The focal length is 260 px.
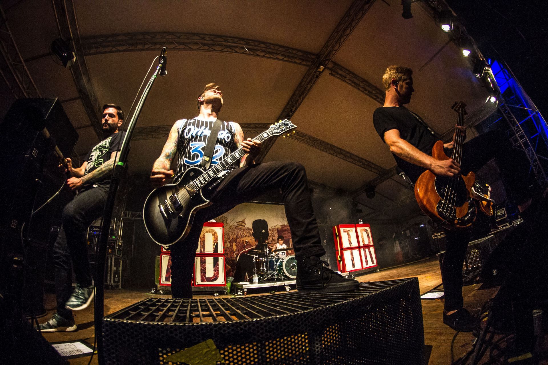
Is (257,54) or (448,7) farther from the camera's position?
(257,54)

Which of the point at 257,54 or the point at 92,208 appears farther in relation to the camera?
the point at 257,54

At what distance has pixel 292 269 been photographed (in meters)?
8.48

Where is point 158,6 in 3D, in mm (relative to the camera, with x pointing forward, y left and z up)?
(6133, 2777, 4215)

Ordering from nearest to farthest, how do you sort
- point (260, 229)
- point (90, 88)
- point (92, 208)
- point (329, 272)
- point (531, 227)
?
point (531, 227)
point (329, 272)
point (92, 208)
point (90, 88)
point (260, 229)

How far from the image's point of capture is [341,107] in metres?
9.49

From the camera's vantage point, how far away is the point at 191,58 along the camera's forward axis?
24.1 feet

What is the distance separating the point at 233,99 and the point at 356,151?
20.1 ft

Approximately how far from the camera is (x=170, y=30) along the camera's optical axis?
269 inches

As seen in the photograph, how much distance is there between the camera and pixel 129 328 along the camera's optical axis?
755 millimetres

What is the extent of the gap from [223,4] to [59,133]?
6114 mm

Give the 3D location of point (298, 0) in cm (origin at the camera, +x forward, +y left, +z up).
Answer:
(629, -60, 447)

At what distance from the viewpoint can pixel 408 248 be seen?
15.9m

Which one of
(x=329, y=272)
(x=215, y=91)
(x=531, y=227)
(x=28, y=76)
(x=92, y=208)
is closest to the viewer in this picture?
(x=531, y=227)

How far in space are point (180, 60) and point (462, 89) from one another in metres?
8.35

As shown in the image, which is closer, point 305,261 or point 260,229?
point 305,261

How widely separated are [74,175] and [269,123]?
8.66 metres

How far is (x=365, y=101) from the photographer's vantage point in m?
9.00

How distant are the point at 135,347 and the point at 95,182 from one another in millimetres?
2178

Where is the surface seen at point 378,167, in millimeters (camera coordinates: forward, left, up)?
(12500, -5115, 719)

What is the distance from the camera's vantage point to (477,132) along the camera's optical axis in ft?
28.5

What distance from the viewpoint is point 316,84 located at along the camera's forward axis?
28.9 ft

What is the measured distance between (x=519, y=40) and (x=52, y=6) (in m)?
8.43
